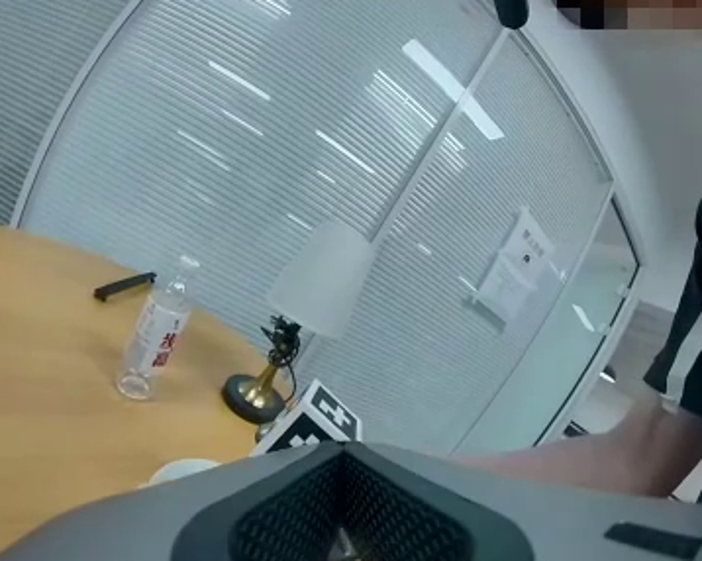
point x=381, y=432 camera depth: 1.25 m
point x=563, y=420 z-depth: 1.78 m
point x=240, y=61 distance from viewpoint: 0.75 m
